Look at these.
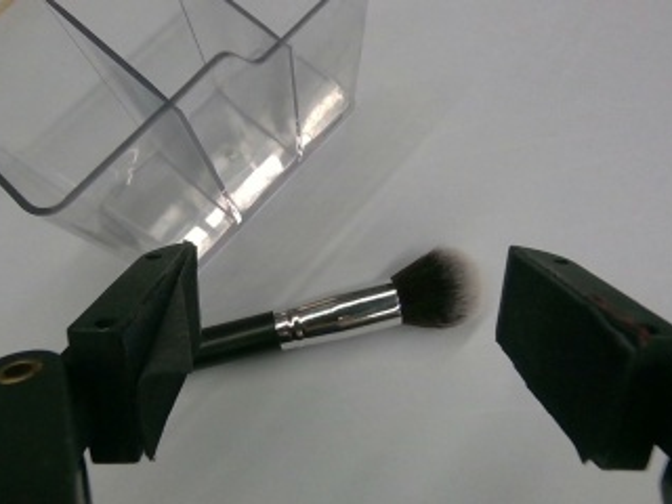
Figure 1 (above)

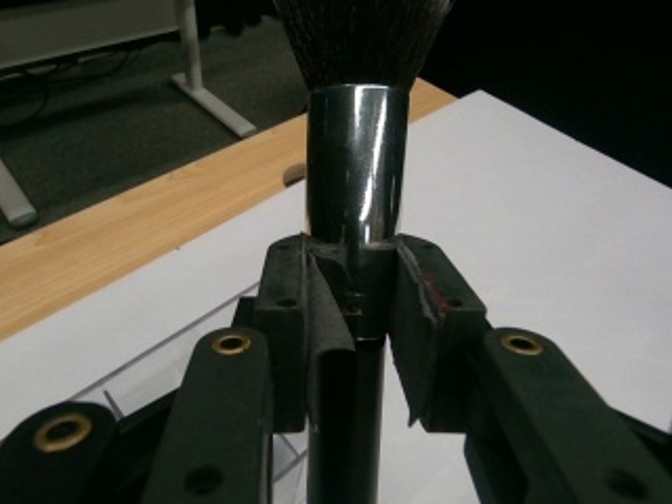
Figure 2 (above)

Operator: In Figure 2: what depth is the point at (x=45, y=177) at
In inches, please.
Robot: 51.5 inches
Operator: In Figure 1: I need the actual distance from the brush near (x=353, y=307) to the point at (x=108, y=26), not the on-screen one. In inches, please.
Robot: 7.7 inches
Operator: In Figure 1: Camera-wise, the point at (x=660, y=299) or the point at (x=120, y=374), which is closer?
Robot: the point at (x=120, y=374)
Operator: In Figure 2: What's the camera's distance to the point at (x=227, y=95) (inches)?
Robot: 68.3 inches
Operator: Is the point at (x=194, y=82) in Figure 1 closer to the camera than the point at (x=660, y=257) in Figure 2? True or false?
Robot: true
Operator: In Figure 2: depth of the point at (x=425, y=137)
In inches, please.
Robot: 17.8 inches
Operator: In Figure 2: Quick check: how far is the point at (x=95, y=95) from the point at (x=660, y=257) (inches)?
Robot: 70.5 inches
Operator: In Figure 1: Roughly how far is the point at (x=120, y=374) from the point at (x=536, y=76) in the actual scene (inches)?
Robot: 9.4 inches
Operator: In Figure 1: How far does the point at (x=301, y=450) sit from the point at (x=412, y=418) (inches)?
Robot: 1.9 inches
